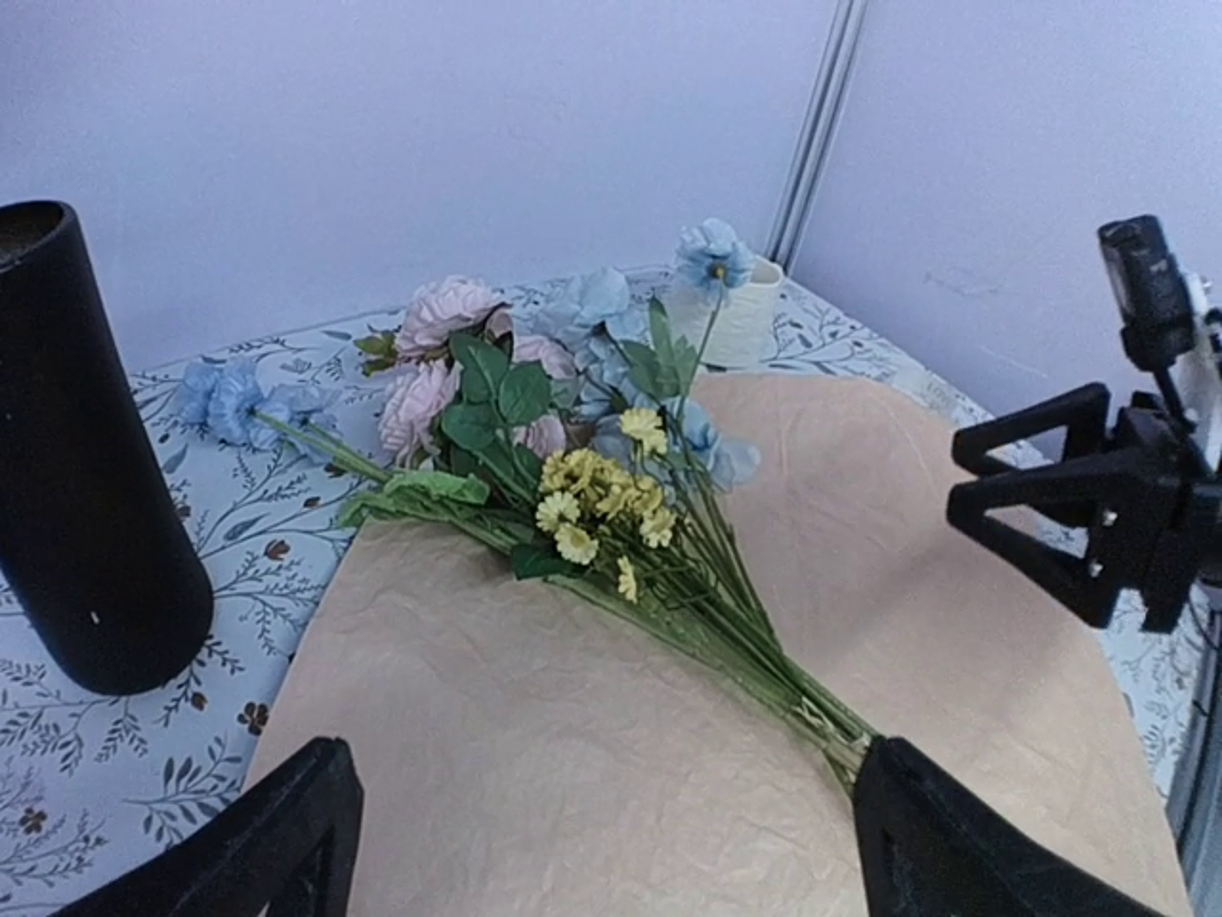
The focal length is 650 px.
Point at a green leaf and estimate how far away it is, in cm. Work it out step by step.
Pixel: (524, 396)
Opposite edges: (525, 363), (525, 425)
Size in pixels = 425 - 363 = 62 px
Actual size: about 3.5 cm
Depth = focal length * actual size / size in pixels = 650 * 3.5 / 62 = 36.7 cm
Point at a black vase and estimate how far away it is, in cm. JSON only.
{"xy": [104, 572], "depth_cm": 20.2}
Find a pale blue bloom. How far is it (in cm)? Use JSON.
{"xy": [711, 258], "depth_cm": 45.7}
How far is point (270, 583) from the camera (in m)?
0.316
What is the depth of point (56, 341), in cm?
15.7
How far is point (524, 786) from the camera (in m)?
0.260
